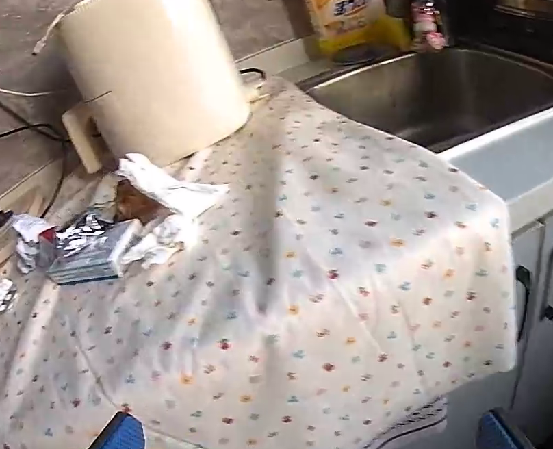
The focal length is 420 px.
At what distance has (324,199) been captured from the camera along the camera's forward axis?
1.179 ft

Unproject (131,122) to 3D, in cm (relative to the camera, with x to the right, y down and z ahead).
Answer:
(-18.7, -13.7, 51.4)

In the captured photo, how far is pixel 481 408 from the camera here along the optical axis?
0.507 m

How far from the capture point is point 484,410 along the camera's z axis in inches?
20.41

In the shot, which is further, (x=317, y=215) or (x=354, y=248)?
(x=317, y=215)

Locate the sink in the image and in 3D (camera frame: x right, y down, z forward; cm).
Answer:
(452, 97), at (29.3, -22.6, 65.4)

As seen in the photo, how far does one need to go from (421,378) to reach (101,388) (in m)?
0.269

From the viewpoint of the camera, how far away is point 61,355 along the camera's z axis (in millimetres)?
332

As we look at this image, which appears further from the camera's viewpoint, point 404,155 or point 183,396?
point 404,155

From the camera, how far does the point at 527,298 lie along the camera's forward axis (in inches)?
14.77

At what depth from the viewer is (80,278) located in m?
0.410

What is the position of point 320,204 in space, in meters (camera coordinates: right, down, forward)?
(0.037, -0.017, 0.356)

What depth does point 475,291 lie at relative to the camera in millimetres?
311

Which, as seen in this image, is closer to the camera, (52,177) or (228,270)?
(228,270)

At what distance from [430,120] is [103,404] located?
2.197 ft

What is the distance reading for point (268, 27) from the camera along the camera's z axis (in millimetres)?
741

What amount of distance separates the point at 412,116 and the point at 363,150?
14.42 inches

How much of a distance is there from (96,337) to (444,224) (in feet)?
0.985
